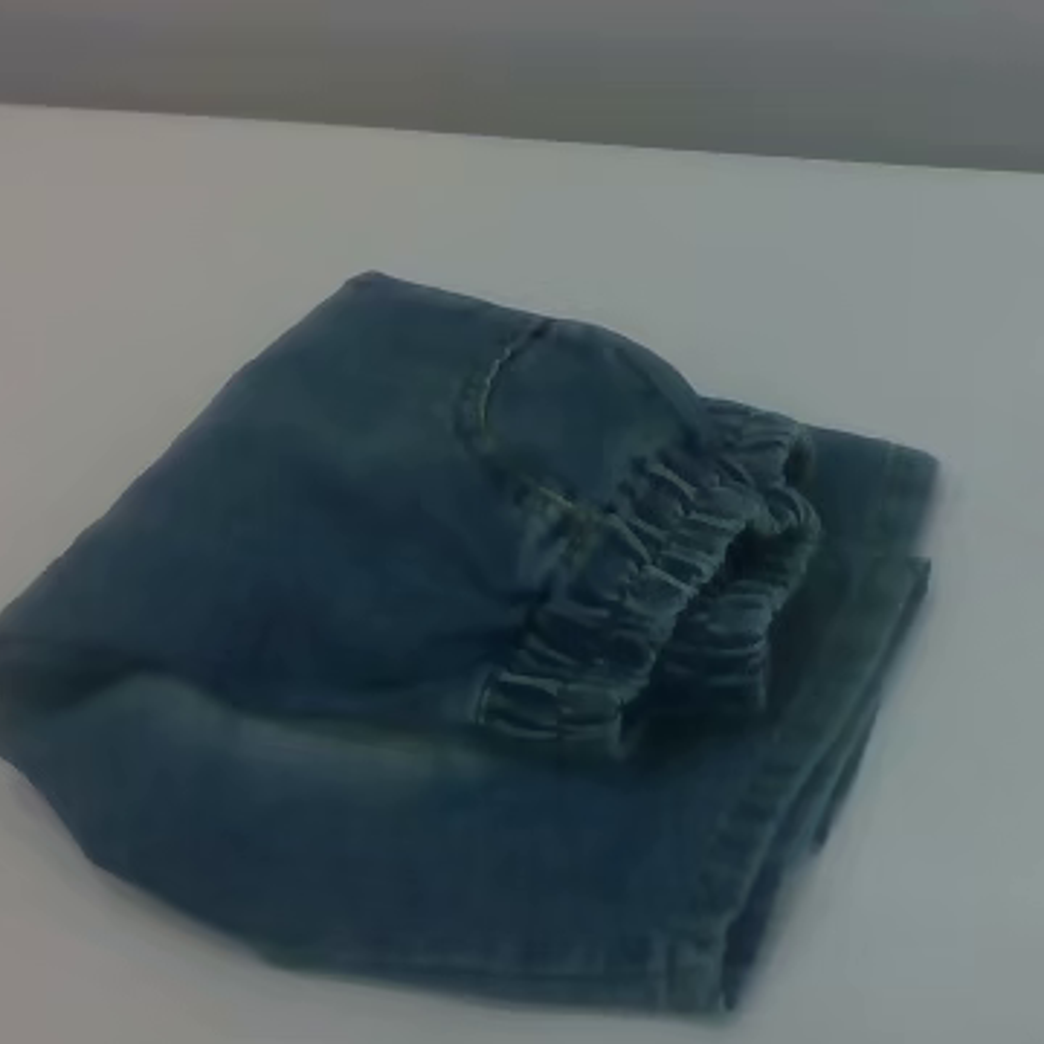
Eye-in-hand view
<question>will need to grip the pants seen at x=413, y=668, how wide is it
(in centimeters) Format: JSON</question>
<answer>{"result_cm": 25.4}</answer>
